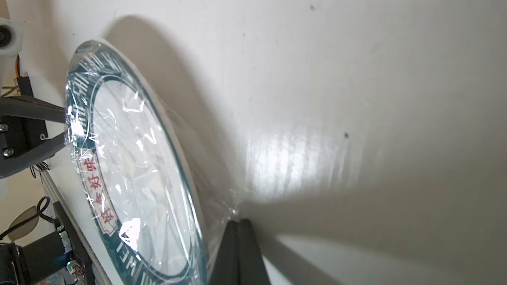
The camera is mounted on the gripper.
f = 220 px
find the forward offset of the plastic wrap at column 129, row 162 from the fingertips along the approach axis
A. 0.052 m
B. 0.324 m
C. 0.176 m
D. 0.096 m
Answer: A.
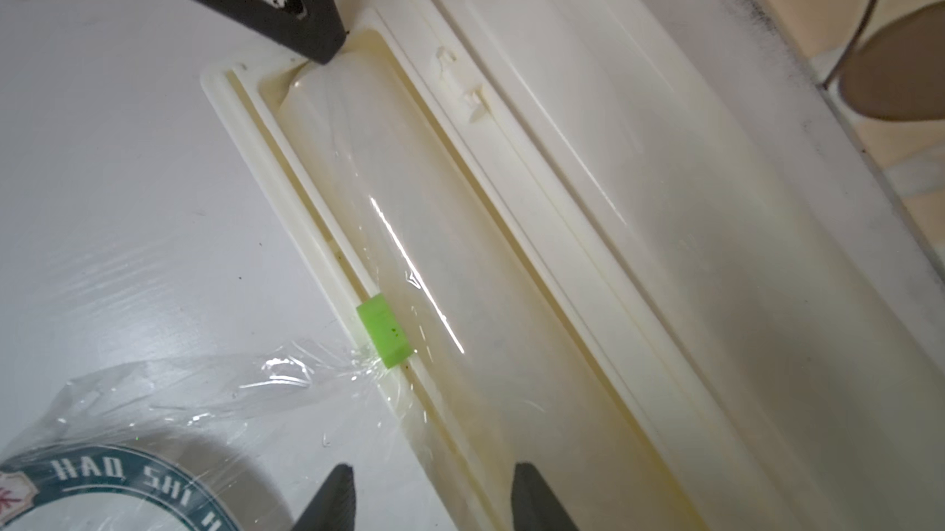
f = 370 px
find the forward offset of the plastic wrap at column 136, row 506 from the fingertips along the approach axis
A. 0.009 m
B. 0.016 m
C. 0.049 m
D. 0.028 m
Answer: C.
